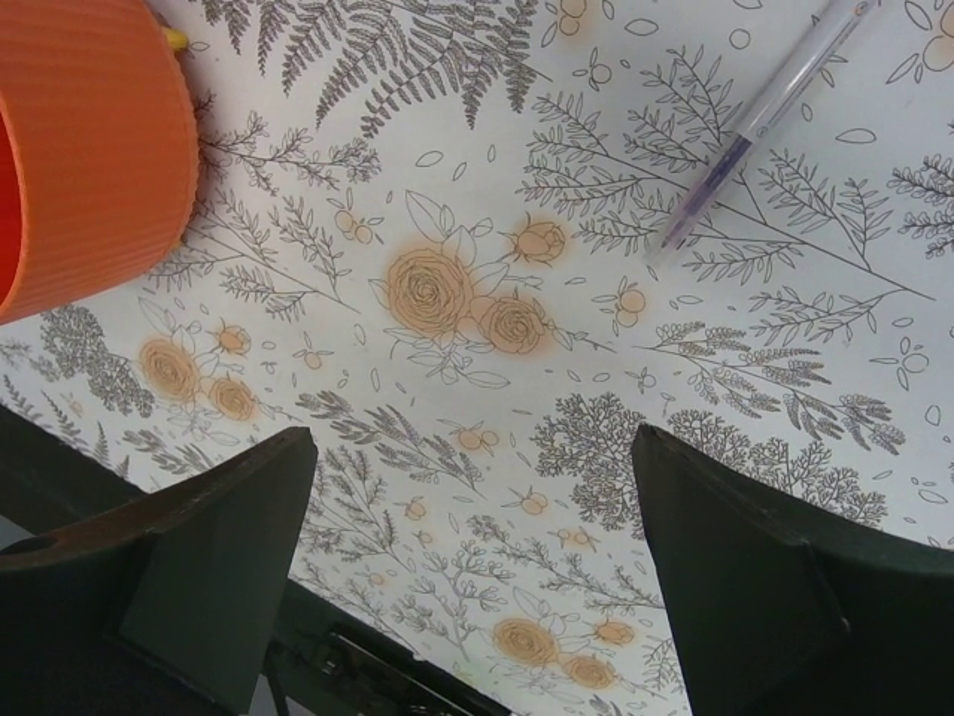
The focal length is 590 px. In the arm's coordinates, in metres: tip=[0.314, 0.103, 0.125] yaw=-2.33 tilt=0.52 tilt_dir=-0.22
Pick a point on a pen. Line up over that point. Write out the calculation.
Pen: at (823, 48)
Where the gripper would land: (550, 301)
Gap right in the image ~ 0.084 m
Gap up in the image ~ 0.093 m
Image right, in the arm's axes = (cos(yaw), sin(yaw)) = (cos(-2.33), sin(-2.33)) = (-0.688, -0.725)
Image up, in the arm's axes = (-sin(yaw), cos(yaw)) = (0.725, -0.688)
Move = gap right * image right + gap up * image up = 0.084 * (-0.688, -0.725) + 0.093 * (0.725, -0.688) = (0.010, -0.125) m
Target = tip + move = (0.314, 0.103) + (0.010, -0.125) = (0.324, -0.022) m
Distance to move = sqrt(0.010**2 + (-0.125)**2) = 0.125 m
Lined up before the move (within 0.02 m)? 0.125 >= 0.02, so no
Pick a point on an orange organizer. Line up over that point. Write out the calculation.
Orange organizer: at (97, 123)
Where the gripper would land: (550, 301)
Gap right in the image ~ -0.142 m
Gap up in the image ~ 0.072 m
Image right, in the arm's axes = (cos(yaw), sin(yaw)) = (cos(-2.33), sin(-2.33)) = (-0.688, -0.725)
Image up, in the arm's axes = (-sin(yaw), cos(yaw)) = (0.725, -0.688)
Move = gap right * image right + gap up * image up = -0.142 * (-0.688, -0.725) + 0.072 * (0.725, -0.688) = (0.150, 0.053) m
Target = tip + move = (0.314, 0.103) + (0.150, 0.053) = (0.464, 0.156) m
Distance to move = sqrt(0.150**2 + 0.053**2) = 0.159 m
Lined up before the move (within 0.02 m)? 0.159 >= 0.02, so no
